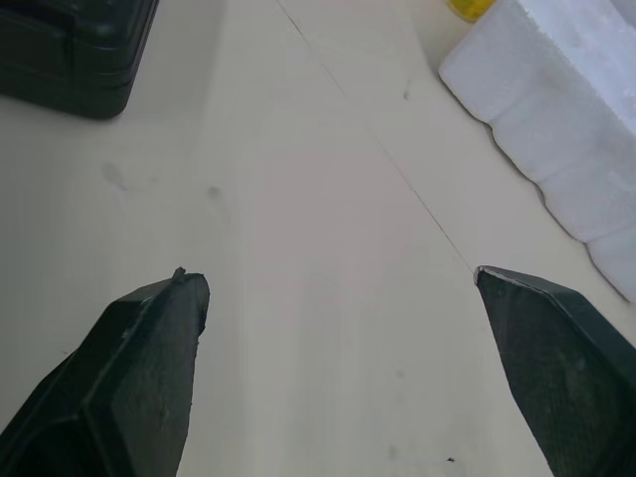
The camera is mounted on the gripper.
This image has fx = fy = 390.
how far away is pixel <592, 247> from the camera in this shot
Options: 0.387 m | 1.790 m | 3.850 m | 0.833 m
0.387 m

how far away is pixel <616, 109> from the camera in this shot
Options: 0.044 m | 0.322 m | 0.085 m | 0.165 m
0.322 m

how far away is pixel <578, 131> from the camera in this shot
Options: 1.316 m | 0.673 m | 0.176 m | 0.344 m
0.344 m

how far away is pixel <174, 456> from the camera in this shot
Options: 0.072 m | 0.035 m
0.072 m

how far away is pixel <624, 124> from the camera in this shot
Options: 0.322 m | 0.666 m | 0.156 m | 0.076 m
0.322 m

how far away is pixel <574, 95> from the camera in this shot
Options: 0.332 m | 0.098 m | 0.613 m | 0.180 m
0.332 m

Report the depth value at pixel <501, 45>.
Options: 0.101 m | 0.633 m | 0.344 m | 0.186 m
0.344 m

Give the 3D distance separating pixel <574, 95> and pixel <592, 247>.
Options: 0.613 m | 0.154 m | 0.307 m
0.154 m

